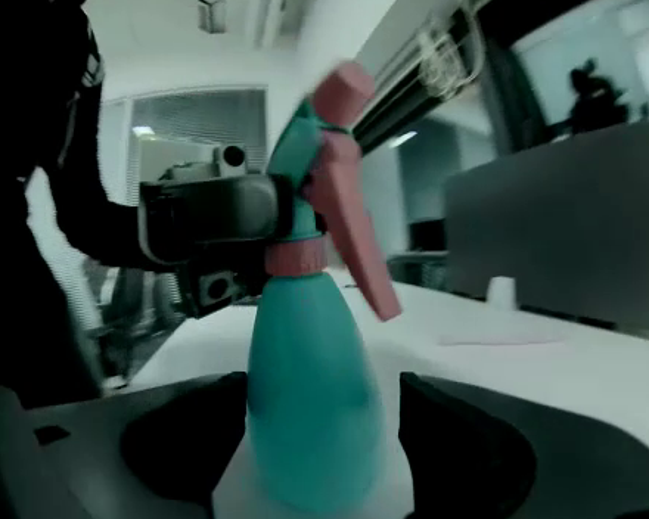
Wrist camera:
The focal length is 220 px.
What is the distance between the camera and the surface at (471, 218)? 37.3 cm
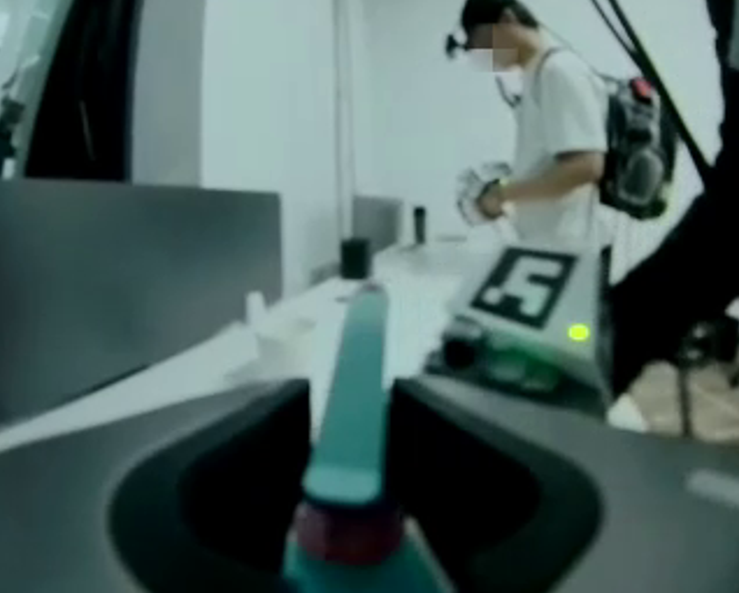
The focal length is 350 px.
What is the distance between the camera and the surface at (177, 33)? 60.5 cm
